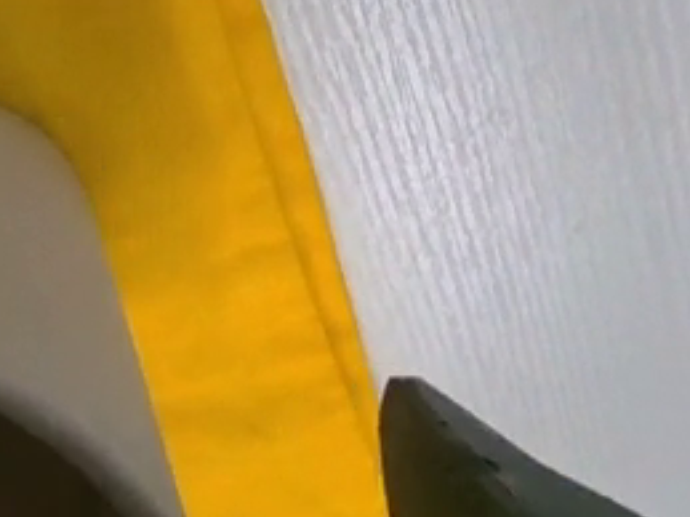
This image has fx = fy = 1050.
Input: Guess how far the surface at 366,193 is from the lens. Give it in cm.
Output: around 22.0 centimetres
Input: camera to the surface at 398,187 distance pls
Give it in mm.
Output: around 221 millimetres
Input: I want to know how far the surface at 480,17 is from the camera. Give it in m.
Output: around 0.211 metres
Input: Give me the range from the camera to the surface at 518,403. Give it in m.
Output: around 0.249 metres
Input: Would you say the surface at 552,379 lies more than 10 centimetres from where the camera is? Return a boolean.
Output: true
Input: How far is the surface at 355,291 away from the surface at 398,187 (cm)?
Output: around 2.5 centimetres
